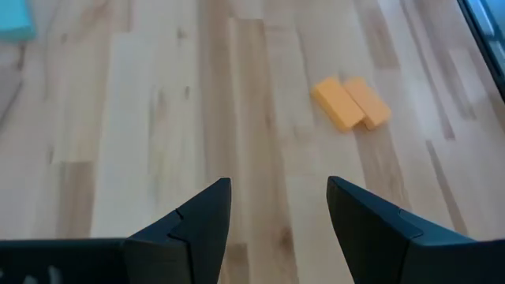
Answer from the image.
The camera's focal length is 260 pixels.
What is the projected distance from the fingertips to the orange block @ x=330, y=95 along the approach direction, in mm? Approximately 189 millimeters.
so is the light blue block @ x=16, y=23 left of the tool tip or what yes
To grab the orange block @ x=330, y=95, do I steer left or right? Right!
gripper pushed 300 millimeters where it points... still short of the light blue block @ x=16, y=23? no
